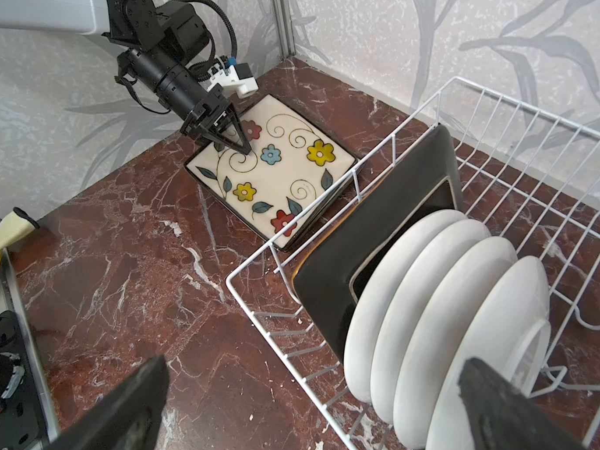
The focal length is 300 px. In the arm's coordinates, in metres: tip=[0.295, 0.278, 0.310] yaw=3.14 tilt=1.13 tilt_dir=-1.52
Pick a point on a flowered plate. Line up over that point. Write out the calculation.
Flowered plate: pixel (269, 183)
Going straight down, the gripper lands at: (334, 417)
Error right in the image ≈ -0.094 m
Error up in the image ≈ 0.314 m
Image right, in the arm's axes = (cos(yaw), sin(yaw)) = (cos(3.14), sin(3.14)) = (-1.000, 0.002)
Image up, in the arm's axes = (-sin(yaw), cos(yaw)) = (-0.002, -1.000)
Move = error right × image right + error up × image up = -0.094 × (-1.000, 0.002) + 0.314 × (-0.002, -1.000) = (0.093, -0.314) m
New position = tip + move = (0.295, 0.278) + (0.093, -0.314) = (0.388, -0.036) m
Distance to move = √(0.093² + (-0.314)²) = 0.327 m
Lined up before moving (within 0.02 m)? 0.327 ≥ 0.02, so no
